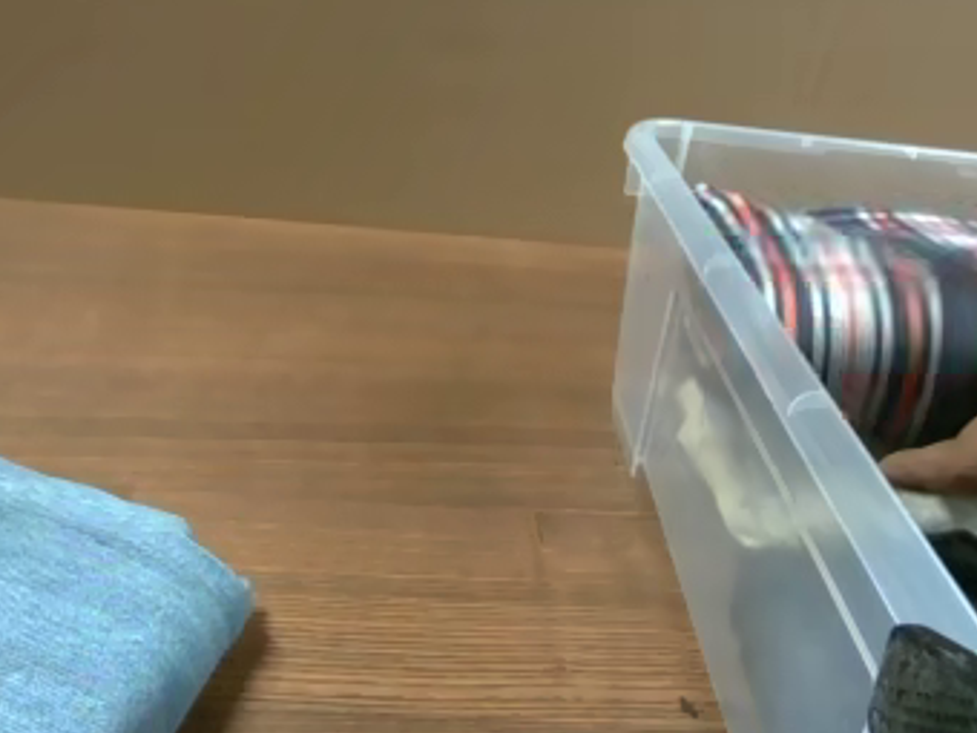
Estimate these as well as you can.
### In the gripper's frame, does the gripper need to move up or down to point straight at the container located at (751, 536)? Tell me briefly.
You'd move down.

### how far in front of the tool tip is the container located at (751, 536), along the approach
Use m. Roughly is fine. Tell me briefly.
That'd be 0.15 m.

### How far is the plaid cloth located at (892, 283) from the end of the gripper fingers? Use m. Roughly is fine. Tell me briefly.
The fingertips are 0.28 m from the plaid cloth.

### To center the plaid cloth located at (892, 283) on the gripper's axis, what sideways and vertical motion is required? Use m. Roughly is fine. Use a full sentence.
The gripper should go 0.16 m to the right and 0.05 m down.

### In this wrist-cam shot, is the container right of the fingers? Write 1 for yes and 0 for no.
1

